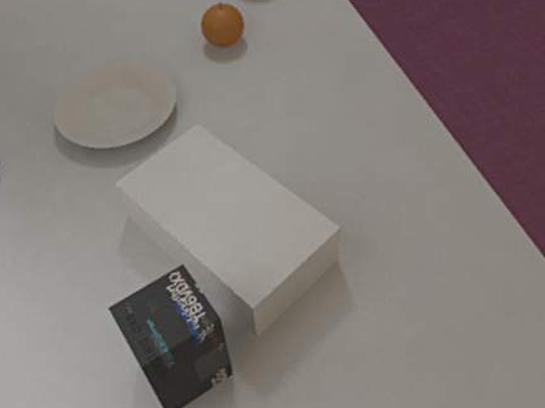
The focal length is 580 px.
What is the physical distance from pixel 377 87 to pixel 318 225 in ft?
0.977

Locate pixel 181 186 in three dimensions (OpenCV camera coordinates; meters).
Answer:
(-0.101, -0.019, 0.638)

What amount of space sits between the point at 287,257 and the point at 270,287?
3.7 centimetres

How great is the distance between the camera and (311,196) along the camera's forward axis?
70.4cm

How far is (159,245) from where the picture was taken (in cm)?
66.7

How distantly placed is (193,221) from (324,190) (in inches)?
7.13

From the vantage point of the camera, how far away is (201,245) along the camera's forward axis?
0.591 metres

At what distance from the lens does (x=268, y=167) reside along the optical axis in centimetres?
73.4

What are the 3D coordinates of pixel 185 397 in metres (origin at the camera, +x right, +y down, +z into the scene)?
(-0.082, 0.180, 0.545)

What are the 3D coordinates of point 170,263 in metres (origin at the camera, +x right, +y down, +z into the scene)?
(-0.116, 0.068, 0.654)

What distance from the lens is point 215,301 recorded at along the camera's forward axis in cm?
62.4

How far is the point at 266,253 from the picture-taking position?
0.583m

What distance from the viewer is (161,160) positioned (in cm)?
66.2

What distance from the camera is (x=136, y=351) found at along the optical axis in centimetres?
46.2

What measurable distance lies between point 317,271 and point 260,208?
0.293 feet

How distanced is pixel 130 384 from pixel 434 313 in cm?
31.5

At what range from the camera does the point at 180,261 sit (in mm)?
640
